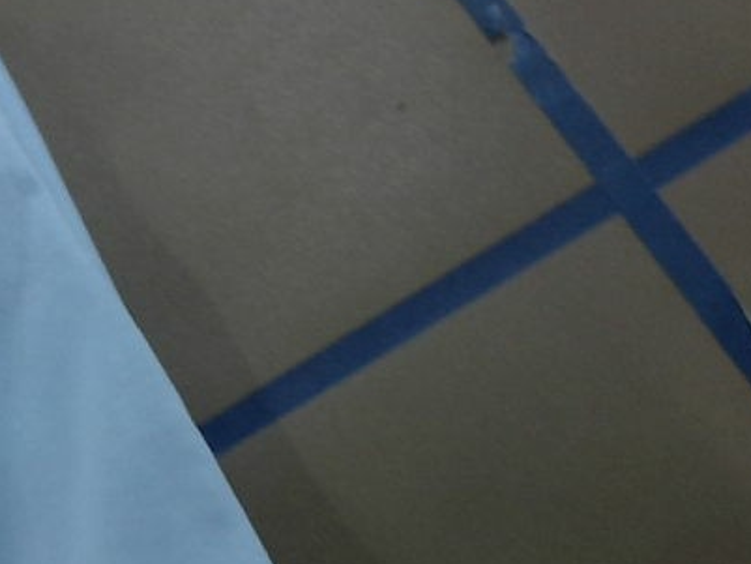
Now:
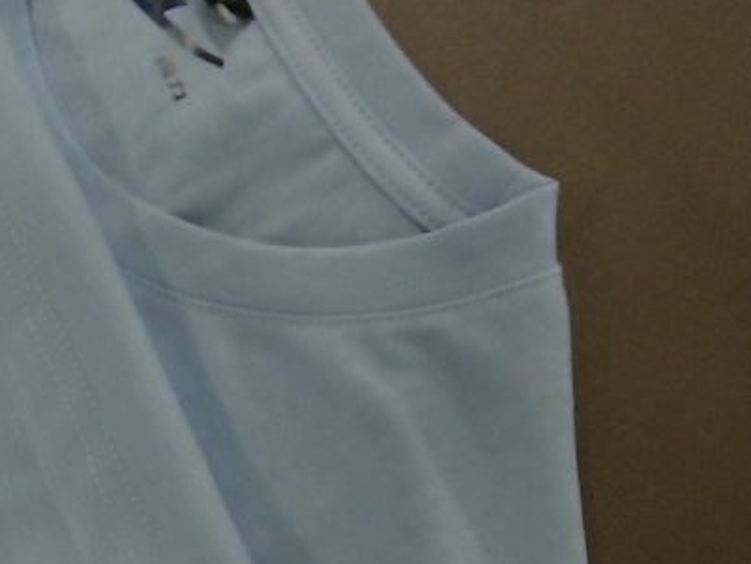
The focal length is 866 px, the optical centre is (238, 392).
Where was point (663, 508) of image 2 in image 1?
out of view
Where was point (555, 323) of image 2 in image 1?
out of view
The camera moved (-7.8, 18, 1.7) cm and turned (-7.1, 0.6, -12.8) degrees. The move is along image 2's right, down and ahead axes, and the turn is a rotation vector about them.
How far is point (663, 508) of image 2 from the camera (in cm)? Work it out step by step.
Same point in image 1: out of view, so can't triangulate
Depth ~ 18.4 cm
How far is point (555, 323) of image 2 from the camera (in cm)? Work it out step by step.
Same point in image 1: out of view, so can't triangulate
Depth ~ 19.0 cm
